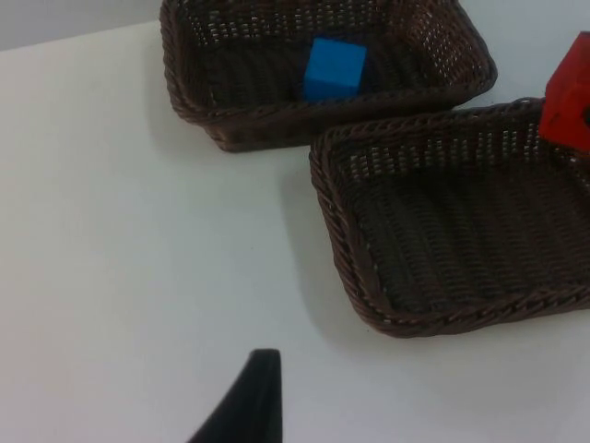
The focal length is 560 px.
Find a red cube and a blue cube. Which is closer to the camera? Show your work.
Red cube: pixel (568, 91), depth ≈ 34.2 cm
Blue cube: pixel (334, 66), depth ≈ 50.7 cm
Comparison: 34.2 < 50.7
Answer: red cube
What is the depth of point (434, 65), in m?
0.576
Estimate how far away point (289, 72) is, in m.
0.577
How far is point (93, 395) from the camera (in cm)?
39.8
